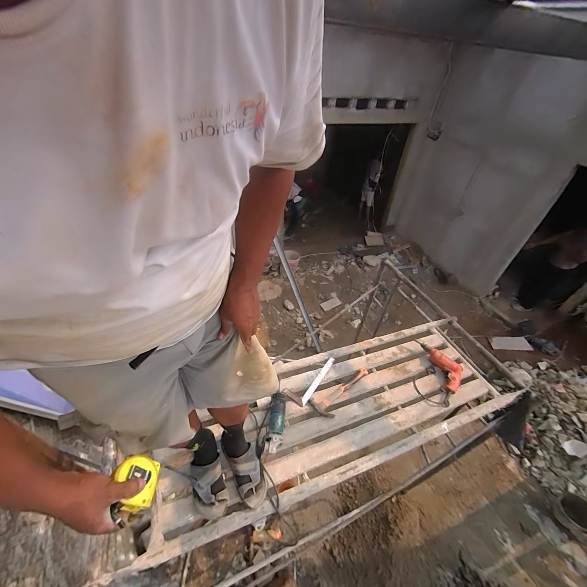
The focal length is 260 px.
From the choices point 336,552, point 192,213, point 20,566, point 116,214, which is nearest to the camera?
point 116,214

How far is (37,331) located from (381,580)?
8.469ft

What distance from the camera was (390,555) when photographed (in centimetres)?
182.2

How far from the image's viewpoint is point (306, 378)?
4.009 feet

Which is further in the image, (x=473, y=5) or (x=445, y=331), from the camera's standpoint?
(x=445, y=331)

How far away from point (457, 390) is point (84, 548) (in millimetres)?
2032

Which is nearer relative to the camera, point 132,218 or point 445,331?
point 132,218

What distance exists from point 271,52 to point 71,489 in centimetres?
56.5

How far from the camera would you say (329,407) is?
1124mm

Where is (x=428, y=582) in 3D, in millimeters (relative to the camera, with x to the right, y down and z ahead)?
(944, 2026, 1832)

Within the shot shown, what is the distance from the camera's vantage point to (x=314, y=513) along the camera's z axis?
7.044 feet

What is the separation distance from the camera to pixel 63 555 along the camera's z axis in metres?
1.22

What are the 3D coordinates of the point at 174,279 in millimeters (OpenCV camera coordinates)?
(-126, -15, 275)

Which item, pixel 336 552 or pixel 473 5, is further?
pixel 336 552

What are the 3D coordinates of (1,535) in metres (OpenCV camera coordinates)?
(-1.069, 0.885, 0.956)

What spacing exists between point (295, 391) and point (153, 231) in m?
1.09

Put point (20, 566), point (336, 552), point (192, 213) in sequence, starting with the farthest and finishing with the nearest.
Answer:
point (336, 552)
point (20, 566)
point (192, 213)

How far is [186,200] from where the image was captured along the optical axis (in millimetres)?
222

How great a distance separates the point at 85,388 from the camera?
0.42 meters

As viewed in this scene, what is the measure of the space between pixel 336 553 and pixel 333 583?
0.521 ft

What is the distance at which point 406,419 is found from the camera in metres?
1.11

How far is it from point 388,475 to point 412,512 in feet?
1.07

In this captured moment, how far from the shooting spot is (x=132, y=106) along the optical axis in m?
0.15
